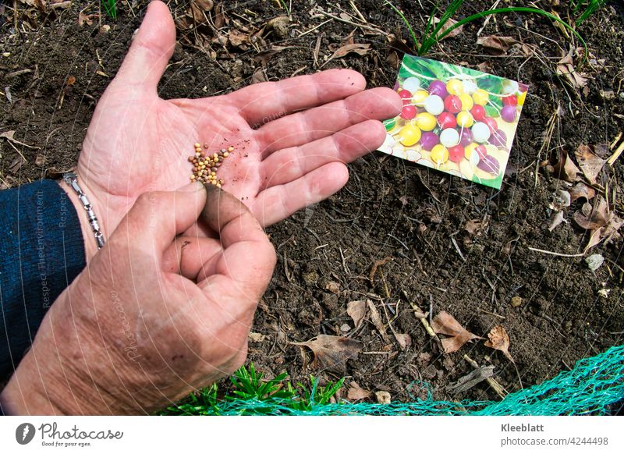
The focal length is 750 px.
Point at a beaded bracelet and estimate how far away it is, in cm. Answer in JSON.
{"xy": [86, 206], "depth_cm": 42.3}
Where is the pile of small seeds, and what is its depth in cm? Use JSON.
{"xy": [207, 164], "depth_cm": 43.9}
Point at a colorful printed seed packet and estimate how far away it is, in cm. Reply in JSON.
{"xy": [455, 120], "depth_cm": 47.9}
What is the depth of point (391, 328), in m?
0.44
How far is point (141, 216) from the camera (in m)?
0.39
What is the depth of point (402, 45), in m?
0.49
